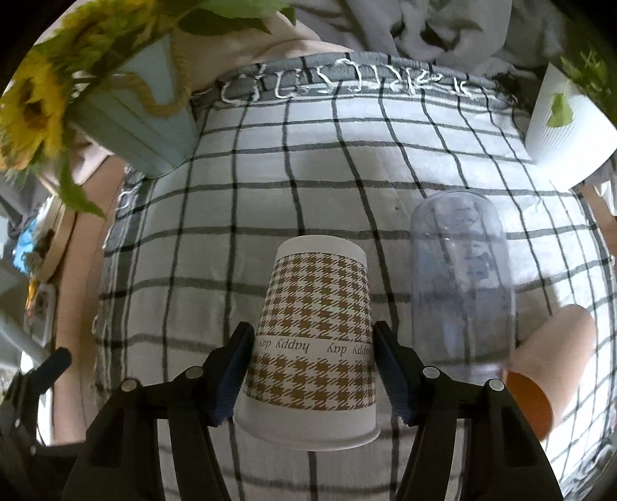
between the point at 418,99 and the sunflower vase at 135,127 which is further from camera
The point at 418,99 is more distant.
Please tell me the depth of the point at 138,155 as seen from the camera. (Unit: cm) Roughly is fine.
Approximately 20 cm.
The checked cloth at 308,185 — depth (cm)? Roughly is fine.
Estimated at 21 cm.
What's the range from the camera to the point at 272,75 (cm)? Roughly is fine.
It's 25 cm away.
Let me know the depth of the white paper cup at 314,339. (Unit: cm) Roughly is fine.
Approximately 9 cm.
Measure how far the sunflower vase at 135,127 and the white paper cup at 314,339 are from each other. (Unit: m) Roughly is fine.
Somewhere around 0.26 m.
